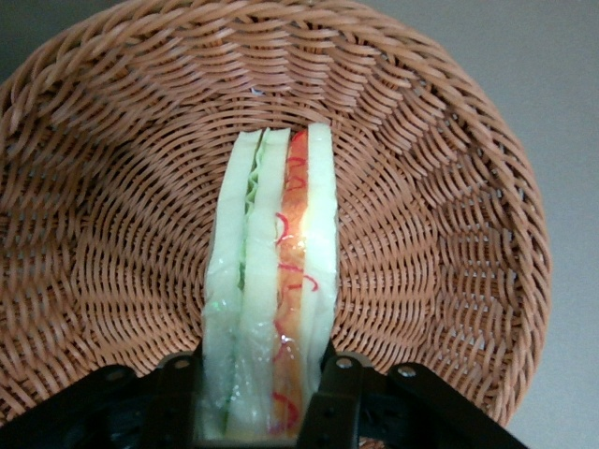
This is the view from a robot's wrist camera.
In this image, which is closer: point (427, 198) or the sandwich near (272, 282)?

The sandwich near (272, 282).

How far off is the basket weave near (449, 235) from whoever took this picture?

20.6 cm.

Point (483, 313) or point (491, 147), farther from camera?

Point (483, 313).

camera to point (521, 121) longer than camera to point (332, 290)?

Yes.

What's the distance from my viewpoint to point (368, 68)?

16.8 cm.

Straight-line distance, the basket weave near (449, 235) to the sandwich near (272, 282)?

12.3 cm.

